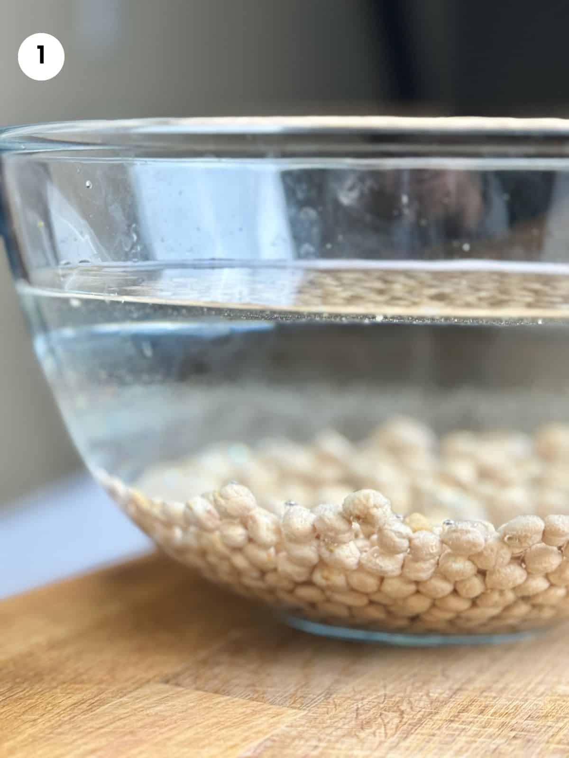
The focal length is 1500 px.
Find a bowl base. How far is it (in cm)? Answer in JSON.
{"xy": [403, 636], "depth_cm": 44.2}
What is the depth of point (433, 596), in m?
0.412
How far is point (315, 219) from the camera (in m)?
0.468
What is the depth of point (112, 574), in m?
0.523
